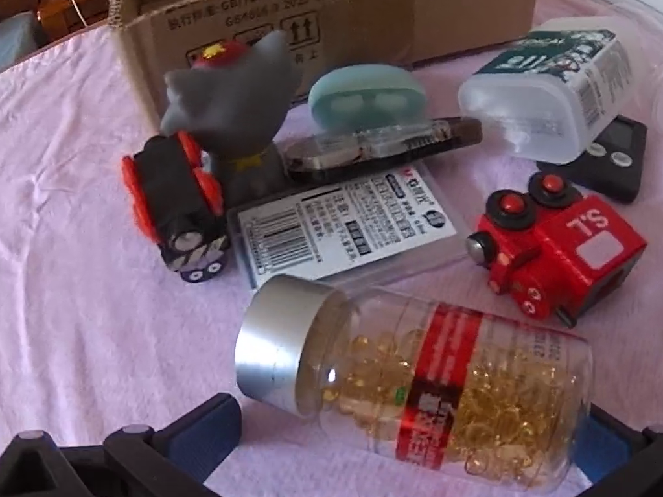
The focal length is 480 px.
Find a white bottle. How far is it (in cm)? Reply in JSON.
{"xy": [547, 96], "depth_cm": 17.5}
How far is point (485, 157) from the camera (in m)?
0.221
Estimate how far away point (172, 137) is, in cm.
15.9
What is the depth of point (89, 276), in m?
0.179
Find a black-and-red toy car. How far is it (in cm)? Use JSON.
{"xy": [178, 207], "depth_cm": 14.5}
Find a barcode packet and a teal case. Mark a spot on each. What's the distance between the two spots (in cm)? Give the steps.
Barcode packet: pixel (339, 225), depth ≈ 18.2 cm
Teal case: pixel (366, 99), depth ≈ 22.0 cm
Offset in the image plane ≈ 6.7 cm
Depth offset = 22.0 − 18.2 = 3.8 cm
Total distance = √(offset in the image plane² + depth offset²) = √(6.7² + 3.8²) = 7.7 cm
